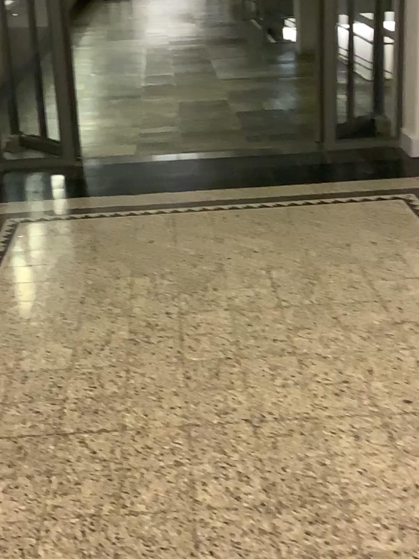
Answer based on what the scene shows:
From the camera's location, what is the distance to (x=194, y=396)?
292 centimetres

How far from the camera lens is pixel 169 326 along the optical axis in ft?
11.2

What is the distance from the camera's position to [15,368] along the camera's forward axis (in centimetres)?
314

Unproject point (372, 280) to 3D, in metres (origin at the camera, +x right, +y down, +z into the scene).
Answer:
(0.68, 0.00, 3.72)

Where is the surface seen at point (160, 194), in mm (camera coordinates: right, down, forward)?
(-271, -475, 4890)

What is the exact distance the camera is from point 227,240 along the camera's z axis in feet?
13.9

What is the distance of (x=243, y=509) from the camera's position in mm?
2392

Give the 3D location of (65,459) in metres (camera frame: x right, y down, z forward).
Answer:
(-0.42, 0.52, 2.63)

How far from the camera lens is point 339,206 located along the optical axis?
4626 millimetres

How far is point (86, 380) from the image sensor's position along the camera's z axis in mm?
3047

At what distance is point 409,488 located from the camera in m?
2.45

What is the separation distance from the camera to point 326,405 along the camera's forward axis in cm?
284
